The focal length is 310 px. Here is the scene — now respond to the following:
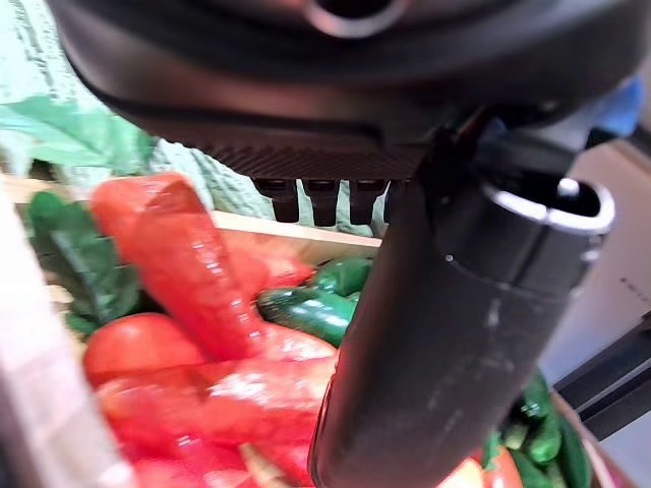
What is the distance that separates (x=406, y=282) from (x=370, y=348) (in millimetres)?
19

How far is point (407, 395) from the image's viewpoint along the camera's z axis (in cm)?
6.9

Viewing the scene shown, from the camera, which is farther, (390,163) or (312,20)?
(390,163)

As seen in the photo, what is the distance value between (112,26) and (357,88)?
3.5 cm

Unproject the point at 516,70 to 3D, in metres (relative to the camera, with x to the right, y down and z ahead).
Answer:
(0.025, -0.027, 0.043)

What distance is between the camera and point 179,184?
13.4 centimetres

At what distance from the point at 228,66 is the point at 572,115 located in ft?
0.17

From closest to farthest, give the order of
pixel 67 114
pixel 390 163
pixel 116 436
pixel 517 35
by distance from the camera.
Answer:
pixel 517 35 < pixel 390 163 < pixel 116 436 < pixel 67 114

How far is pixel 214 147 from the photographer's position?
0.07 m

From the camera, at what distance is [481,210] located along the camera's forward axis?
50 millimetres

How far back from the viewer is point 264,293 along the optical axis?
0.21 meters

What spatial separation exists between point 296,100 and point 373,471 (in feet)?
0.31

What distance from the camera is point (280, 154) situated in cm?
6.6

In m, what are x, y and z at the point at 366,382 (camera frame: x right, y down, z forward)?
(0.006, 0.029, 0.072)

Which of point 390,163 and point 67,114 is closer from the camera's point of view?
point 390,163

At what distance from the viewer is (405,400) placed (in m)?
0.07

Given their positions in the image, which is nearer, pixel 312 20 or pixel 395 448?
pixel 312 20

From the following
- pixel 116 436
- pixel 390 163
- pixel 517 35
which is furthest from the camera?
pixel 116 436

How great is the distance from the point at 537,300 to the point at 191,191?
0.14m

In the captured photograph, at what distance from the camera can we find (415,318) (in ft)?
0.20

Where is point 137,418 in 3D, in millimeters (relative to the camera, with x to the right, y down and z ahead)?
(-68, 53, 102)

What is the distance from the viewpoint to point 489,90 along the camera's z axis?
4.6 centimetres
